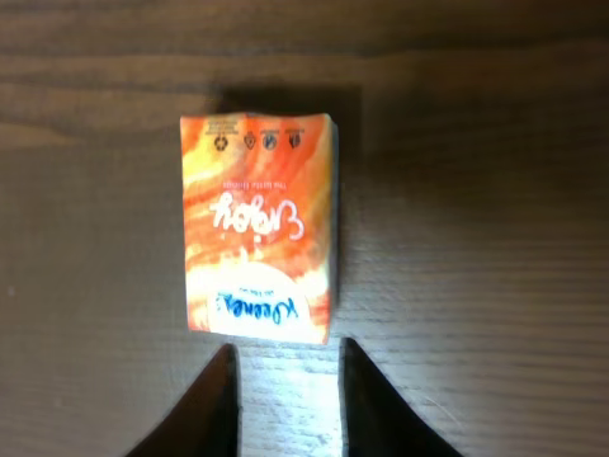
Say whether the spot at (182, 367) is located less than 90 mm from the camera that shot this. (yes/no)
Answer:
No.
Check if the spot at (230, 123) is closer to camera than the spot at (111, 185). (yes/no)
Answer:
Yes.
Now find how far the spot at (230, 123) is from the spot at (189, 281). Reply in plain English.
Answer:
Measured point to point, the spot at (189, 281) and the spot at (230, 123) are 54 mm apart.
